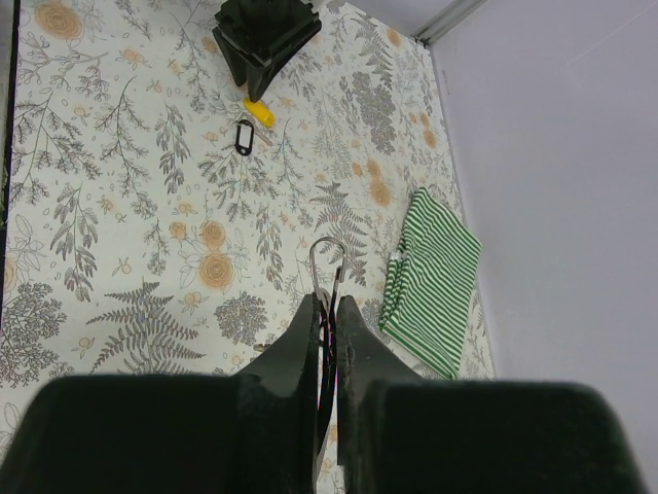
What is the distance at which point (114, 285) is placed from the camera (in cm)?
36.9

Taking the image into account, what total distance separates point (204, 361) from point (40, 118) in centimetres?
27.2

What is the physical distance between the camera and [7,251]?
325 millimetres

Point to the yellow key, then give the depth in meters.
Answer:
[259,110], 0.523 meters

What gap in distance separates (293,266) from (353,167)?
205mm

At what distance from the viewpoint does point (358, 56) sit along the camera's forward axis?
70.0 cm

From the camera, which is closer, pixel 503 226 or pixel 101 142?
pixel 101 142

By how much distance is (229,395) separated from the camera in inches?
1.32

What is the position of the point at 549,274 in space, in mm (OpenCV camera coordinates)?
(377, 39, 695)

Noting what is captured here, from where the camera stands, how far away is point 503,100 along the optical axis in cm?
77.1

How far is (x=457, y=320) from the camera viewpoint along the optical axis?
67.4 centimetres

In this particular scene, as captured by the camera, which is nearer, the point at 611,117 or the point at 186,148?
the point at 186,148

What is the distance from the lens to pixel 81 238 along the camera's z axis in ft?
1.185

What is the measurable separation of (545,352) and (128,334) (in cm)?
65.5

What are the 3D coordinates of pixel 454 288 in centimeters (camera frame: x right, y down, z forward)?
(21.0, 6.4, 69.1)

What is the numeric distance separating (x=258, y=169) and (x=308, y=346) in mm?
437

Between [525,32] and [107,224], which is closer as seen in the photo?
[107,224]

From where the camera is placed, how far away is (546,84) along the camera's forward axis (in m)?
0.710
